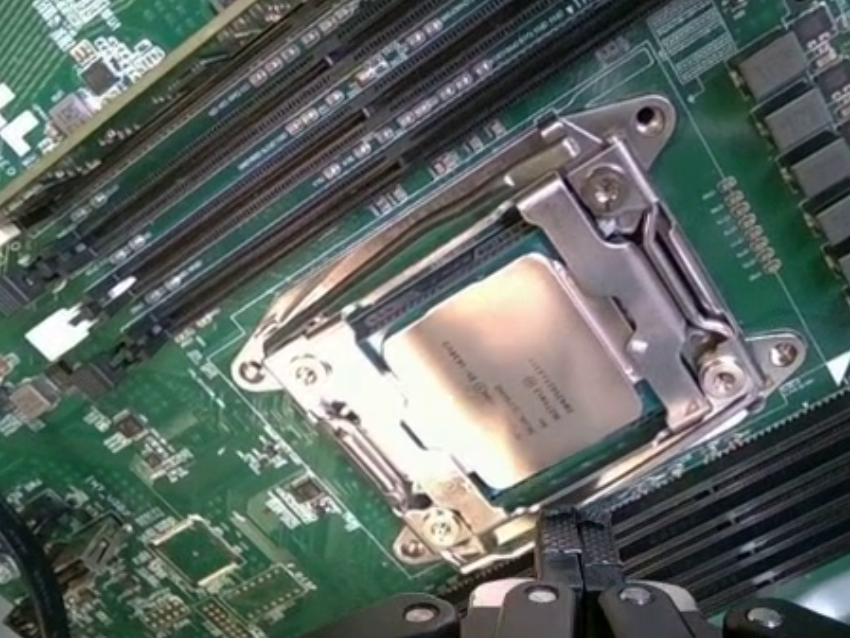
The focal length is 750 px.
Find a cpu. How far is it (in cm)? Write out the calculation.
Position in the image: (515, 372)
Edges: (417, 429), (599, 328)
Size in the image = sqrt((599 - 417)^2 + (429 - 328)^2) = 208 px
True size: about 4.2 cm
Depth = focal length * true size / size in the image = 750 * 4.2 / 208 = 15.1 cm
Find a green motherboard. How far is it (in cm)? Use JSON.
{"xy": [152, 476], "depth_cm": 16.6}
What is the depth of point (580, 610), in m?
0.111
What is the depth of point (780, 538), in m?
0.167
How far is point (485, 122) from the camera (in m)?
0.131
